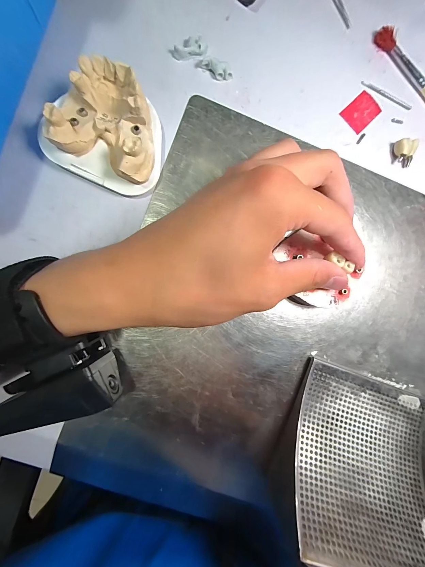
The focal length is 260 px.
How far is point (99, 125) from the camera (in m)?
0.14
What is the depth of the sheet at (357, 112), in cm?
19.3
